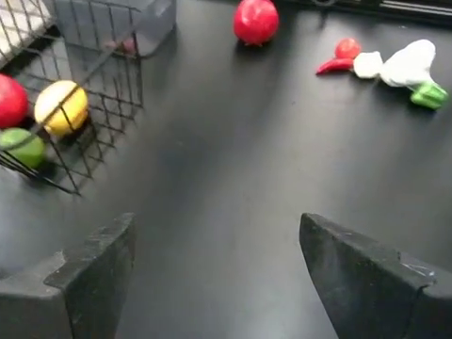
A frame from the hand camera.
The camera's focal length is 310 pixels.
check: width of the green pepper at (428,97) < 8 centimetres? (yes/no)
yes
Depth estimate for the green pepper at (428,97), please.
37.9 centimetres
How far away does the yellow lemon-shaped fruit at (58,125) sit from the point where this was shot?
36.7 centimetres
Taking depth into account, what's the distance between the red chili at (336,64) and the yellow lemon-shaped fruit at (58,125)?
38.9 centimetres
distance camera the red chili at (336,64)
43.7 centimetres
